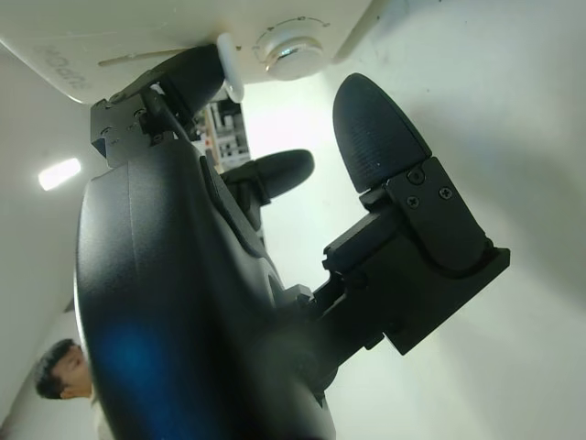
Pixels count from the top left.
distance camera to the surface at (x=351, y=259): 88 millimetres.
